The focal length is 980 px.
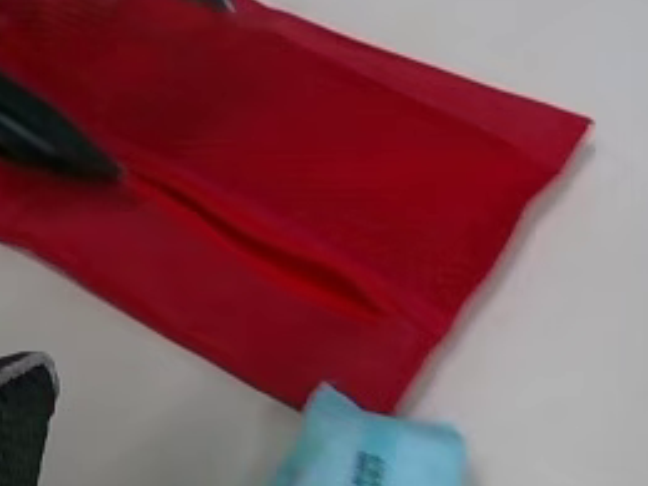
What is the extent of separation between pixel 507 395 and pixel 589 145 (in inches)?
5.52

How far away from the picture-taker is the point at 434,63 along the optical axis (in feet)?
1.35

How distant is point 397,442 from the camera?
0.761ft

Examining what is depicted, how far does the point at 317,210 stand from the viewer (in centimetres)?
31.7

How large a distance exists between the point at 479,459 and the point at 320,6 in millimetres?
237

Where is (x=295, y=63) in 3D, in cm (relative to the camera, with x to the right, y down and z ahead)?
(-1.2, -6.8, 37.7)

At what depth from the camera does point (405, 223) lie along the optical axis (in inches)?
12.67

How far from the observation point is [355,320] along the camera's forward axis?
288mm

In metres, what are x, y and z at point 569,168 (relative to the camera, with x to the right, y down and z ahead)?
(0.091, -0.028, 0.371)

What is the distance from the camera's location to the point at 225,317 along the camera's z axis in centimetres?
28.3

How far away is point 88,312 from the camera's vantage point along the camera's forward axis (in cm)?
27.9

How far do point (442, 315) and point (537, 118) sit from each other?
0.12 metres

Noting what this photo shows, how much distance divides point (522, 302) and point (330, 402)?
0.09 meters

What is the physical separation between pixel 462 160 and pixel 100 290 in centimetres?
14.1

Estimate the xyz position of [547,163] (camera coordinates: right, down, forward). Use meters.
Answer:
(0.081, -0.029, 0.363)

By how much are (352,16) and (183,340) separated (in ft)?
0.67

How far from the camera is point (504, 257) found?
1.073 ft

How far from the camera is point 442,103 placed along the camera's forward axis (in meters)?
0.38
